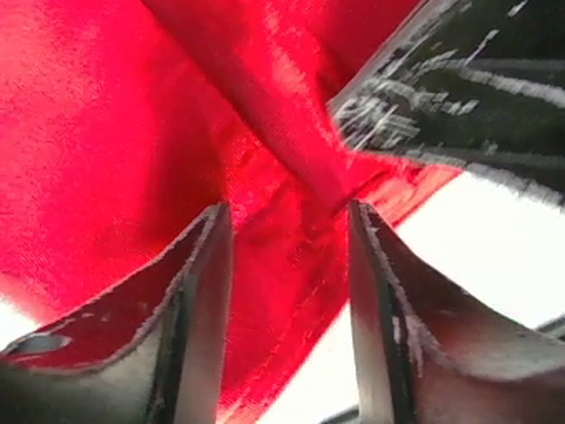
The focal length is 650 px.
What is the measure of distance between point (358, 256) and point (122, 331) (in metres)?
0.06

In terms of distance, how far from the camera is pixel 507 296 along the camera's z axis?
0.18 metres

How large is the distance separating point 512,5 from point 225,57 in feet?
0.22

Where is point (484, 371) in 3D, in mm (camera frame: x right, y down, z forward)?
(19, 15, 62)

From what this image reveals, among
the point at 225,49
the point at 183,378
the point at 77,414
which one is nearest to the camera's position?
the point at 77,414

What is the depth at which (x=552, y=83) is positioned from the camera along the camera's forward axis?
0.10m

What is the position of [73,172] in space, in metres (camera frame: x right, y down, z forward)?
(-0.047, -0.009, 0.146)

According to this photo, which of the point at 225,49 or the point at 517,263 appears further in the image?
the point at 517,263

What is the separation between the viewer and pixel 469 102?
114mm

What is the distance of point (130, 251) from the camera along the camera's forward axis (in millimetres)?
155

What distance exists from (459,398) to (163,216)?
0.357 ft

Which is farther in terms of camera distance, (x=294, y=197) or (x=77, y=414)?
(x=294, y=197)

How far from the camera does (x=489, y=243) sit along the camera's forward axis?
0.18 m

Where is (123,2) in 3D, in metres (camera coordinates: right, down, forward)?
(-0.034, -0.044, 0.135)

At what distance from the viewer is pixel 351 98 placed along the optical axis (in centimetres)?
12.9

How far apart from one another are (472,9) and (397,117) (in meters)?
0.03

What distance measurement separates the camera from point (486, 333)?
0.260ft

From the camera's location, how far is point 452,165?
128 mm

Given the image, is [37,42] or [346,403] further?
[346,403]

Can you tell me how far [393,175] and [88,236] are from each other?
73 millimetres

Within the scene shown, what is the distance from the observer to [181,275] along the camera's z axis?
103mm

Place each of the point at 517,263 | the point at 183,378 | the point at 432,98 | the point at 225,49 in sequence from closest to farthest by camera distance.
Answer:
the point at 183,378 → the point at 432,98 → the point at 225,49 → the point at 517,263

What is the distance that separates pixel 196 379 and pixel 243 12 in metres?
0.08
